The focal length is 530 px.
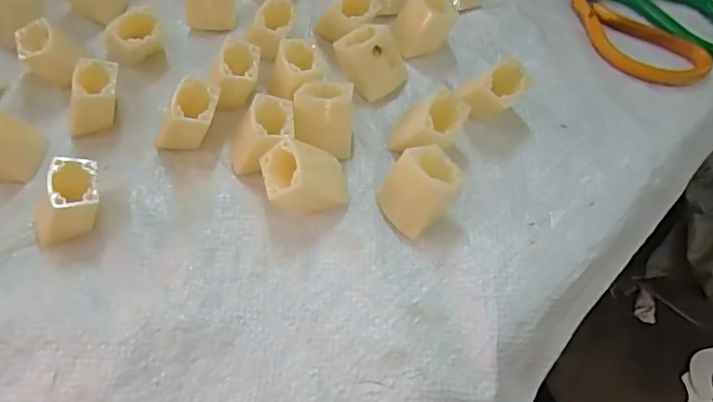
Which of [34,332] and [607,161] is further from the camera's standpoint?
[607,161]

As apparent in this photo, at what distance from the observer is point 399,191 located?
309 mm

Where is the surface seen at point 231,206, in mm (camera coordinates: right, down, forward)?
(-76, 3, 324)

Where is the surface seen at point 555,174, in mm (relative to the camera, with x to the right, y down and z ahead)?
(125, -17, 335)

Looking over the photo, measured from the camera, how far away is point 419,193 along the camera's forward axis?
29.8 centimetres

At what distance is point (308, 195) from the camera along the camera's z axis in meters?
0.302

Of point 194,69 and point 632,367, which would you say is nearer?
point 194,69

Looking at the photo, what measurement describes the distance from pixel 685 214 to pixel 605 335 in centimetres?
28.6

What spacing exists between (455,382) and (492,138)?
0.162 m

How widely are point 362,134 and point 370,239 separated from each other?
8.0cm

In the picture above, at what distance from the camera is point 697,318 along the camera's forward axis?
973 millimetres

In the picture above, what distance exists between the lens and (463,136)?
35.1 cm

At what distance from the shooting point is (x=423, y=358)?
272 millimetres

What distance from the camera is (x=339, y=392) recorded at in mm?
266

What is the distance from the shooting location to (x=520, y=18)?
41.0 cm

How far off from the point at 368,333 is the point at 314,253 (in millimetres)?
56

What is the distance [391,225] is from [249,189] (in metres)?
0.091

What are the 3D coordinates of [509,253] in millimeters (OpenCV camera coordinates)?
(87, 30, 302)

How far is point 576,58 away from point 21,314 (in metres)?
0.386

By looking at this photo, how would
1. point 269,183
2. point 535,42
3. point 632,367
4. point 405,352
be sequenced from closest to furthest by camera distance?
1. point 405,352
2. point 269,183
3. point 535,42
4. point 632,367

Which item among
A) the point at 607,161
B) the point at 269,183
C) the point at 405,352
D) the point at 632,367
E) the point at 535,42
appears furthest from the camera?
the point at 632,367

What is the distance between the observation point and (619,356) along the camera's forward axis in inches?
38.84

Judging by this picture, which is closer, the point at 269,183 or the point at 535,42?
the point at 269,183
